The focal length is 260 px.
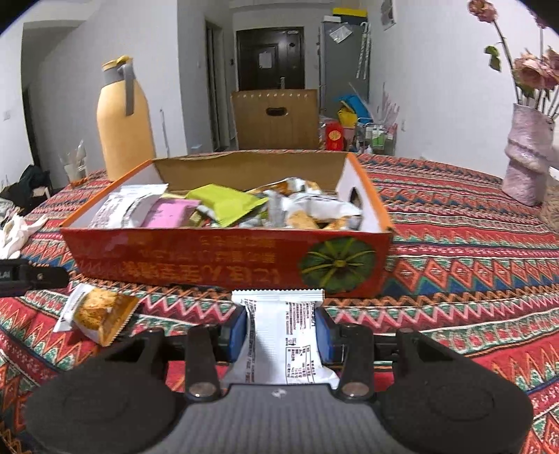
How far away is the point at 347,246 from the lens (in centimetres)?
18.1

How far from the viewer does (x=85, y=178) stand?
55.3 cm

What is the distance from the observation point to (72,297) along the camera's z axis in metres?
0.184

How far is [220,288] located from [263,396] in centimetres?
17.8

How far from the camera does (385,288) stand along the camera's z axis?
224 millimetres

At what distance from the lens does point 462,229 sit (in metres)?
0.307

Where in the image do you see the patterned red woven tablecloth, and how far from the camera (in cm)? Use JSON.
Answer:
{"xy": [471, 265], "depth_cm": 24.4}

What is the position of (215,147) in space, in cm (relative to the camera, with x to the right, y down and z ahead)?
(-92.8, -147.3, 339.6)

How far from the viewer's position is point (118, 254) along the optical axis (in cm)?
20.9

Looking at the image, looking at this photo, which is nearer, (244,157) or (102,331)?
(102,331)

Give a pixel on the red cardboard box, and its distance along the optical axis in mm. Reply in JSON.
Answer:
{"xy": [223, 260], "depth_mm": 200}

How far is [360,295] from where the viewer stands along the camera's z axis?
21.3cm

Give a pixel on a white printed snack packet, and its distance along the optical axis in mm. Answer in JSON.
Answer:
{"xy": [283, 335], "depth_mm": 127}

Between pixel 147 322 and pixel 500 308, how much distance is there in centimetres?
33.4

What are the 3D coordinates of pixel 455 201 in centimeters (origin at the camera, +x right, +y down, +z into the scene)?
(31.3, -9.1, 38.3)

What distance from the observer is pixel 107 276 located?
0.234 meters

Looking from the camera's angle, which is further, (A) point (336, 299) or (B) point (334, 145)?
(B) point (334, 145)

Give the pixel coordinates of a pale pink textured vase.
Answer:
[524, 153]

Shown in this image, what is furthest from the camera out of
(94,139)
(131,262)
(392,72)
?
(94,139)

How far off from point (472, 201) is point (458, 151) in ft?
2.498

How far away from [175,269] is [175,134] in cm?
276.8
